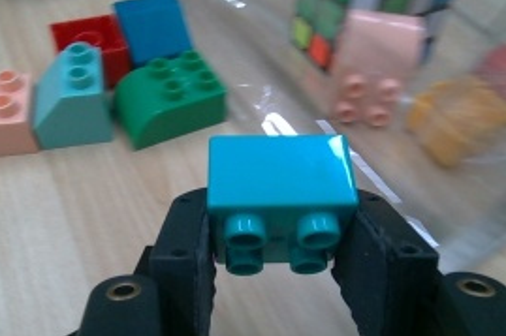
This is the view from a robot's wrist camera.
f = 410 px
Can I get the width of the turquoise brick at (283, 199)? Round it.

About 3 centimeters.

How far off is the turquoise brick at (283, 199) from whoever took this picture? Round it.

Somewhere near 7 centimeters.

